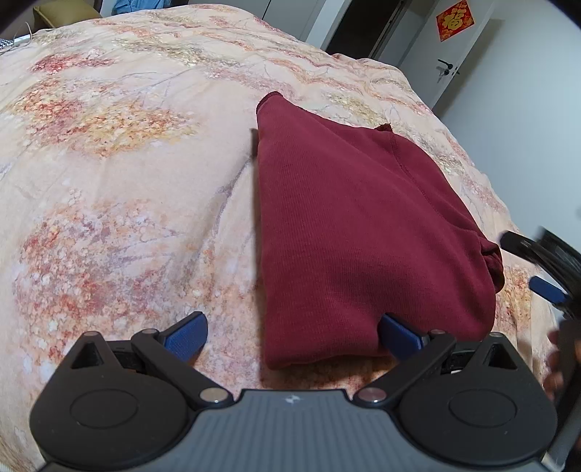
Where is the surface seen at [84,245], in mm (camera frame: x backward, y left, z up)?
(-125, 127, 4)

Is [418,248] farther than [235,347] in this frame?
Yes

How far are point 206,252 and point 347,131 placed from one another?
19.8cm

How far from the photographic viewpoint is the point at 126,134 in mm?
197

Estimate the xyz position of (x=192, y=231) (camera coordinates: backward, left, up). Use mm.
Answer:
(-168, 68, 13)

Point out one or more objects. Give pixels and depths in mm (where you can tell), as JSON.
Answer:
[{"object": "dark red ribbed garment", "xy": [363, 232], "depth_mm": 155}, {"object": "peach floral quilt", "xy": [127, 163], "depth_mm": 177}, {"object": "red paper square", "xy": [454, 20]}]

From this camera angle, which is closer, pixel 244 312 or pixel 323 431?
pixel 323 431

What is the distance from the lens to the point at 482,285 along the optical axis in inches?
6.89

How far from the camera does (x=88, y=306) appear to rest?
110 millimetres

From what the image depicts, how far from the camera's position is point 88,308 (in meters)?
0.109

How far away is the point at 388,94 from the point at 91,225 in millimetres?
910

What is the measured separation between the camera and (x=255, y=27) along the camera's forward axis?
1010 mm

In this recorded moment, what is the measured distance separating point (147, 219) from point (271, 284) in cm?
9.3

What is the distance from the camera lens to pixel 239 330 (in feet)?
0.465

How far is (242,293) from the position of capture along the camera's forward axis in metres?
0.156

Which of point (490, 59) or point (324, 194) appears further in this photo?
point (490, 59)

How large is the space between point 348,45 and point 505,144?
2991mm

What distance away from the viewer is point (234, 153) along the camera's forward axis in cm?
23.9
